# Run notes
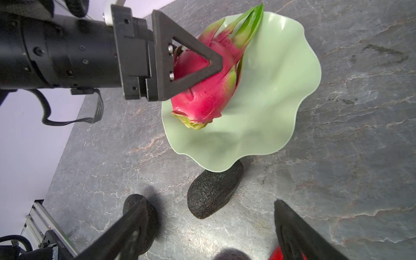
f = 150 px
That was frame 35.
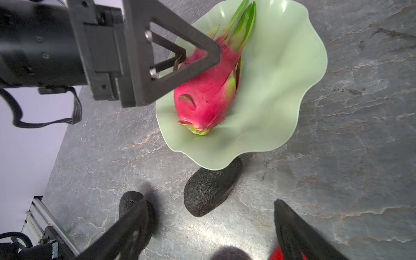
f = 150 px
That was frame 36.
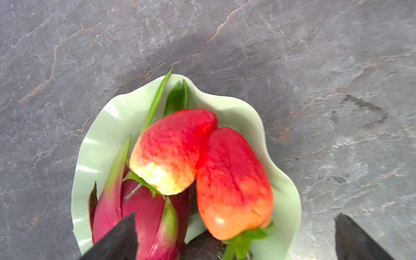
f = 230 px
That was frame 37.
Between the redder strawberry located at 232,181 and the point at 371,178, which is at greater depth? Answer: point at 371,178
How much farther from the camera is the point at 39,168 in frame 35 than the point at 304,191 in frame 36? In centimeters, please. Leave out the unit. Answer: 36.3
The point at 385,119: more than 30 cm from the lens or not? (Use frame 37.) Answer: nope
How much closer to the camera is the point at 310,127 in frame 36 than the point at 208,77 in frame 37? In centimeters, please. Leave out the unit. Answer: 8.4
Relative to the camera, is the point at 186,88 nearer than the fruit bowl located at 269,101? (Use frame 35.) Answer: yep
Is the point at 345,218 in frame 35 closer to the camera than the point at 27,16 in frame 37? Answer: yep
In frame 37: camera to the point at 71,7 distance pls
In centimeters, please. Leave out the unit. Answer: 34.1
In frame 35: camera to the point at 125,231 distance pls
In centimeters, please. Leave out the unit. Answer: 7.0
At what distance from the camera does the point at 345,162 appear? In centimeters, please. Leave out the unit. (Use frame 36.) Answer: 15.7
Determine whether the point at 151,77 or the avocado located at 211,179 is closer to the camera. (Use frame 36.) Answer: point at 151,77
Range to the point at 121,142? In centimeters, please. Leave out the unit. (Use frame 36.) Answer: 37.0
